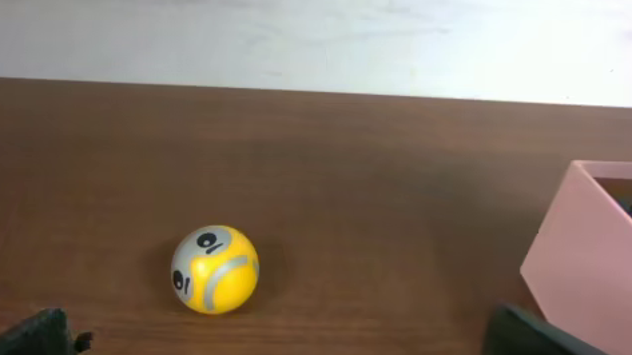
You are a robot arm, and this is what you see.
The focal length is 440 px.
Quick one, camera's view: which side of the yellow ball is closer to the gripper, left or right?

right

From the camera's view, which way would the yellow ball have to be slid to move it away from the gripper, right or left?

left

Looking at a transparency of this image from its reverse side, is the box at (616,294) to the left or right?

left

